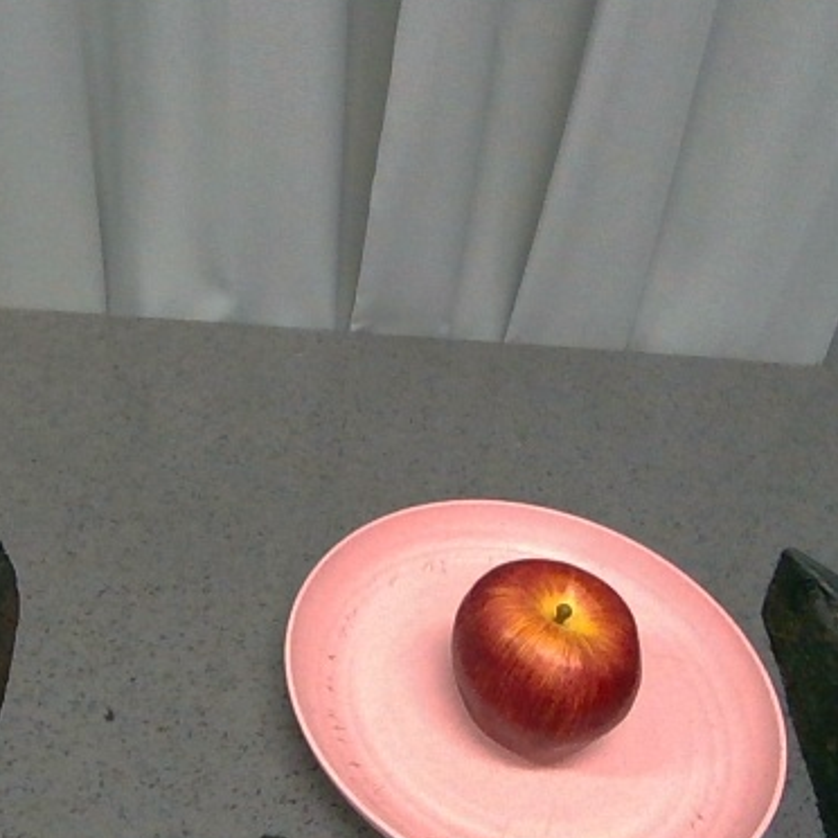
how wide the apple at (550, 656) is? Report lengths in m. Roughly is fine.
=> 0.08 meters
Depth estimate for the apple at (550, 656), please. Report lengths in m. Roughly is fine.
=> 0.36 meters
